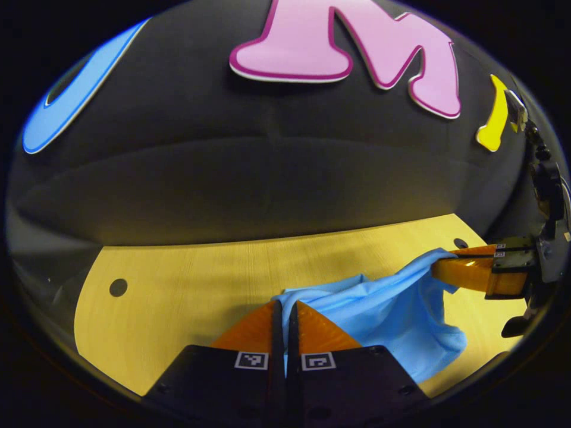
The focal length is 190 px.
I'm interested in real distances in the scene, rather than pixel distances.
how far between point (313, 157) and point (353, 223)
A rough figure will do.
Point (313, 157) and point (353, 223) sit about 8 inches from each other.

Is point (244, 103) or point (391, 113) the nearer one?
When point (244, 103) and point (391, 113) are compared by distance to the camera, the closer is point (244, 103).

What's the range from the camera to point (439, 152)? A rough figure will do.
Point (439, 152) has a depth from the camera of 9 inches.

